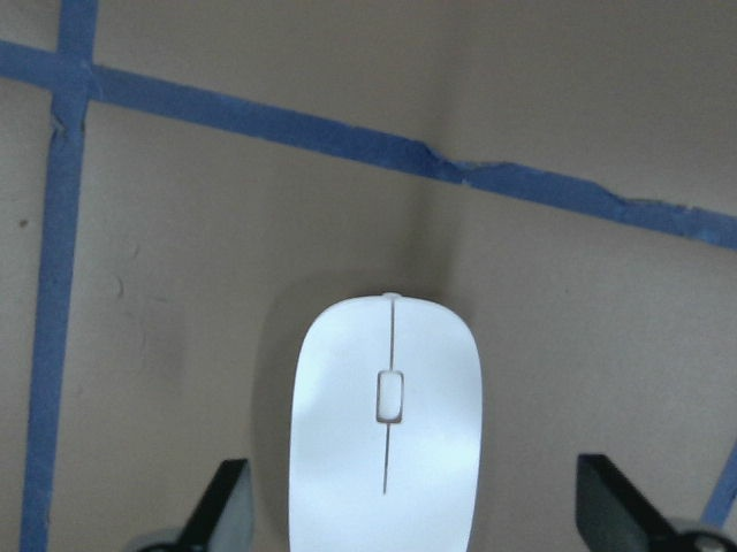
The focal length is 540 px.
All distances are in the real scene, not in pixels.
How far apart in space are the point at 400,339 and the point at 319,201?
4.8 centimetres

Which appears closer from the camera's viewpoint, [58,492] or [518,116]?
[518,116]

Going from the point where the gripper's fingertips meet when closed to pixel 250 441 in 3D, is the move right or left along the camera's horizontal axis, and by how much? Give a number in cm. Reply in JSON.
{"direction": "left", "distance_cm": 5.3}

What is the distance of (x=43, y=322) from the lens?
17.1cm

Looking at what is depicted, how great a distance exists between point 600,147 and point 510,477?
11.6 centimetres

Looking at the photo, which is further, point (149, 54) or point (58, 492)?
point (58, 492)

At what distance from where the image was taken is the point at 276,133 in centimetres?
15.7

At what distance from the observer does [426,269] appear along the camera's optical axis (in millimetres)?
169

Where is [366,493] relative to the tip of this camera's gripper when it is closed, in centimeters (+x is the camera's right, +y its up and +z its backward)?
(-1.3, -0.8, -0.1)

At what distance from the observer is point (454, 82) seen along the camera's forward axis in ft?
0.506

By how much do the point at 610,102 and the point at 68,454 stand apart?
20.9 centimetres

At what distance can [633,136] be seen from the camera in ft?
0.523

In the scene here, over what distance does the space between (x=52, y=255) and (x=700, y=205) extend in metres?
0.201

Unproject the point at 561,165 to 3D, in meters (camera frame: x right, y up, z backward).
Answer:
(0.057, 0.033, -0.161)

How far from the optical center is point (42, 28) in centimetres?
14.8

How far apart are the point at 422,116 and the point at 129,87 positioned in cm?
8.4

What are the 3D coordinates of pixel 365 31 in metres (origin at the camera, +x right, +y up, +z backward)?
(-0.001, 0.069, -0.150)

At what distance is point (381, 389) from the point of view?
0.156 m

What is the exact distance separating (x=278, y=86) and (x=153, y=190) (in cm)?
4.8

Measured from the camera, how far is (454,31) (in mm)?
151

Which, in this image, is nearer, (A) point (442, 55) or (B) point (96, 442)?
(A) point (442, 55)

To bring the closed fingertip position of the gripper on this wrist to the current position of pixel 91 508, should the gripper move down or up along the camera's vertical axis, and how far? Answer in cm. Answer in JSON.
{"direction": "down", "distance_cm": 2.5}

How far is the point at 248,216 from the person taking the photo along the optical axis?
0.535ft

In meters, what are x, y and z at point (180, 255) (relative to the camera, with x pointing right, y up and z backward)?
(-0.059, 0.006, -0.166)

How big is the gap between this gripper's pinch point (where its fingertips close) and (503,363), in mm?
47
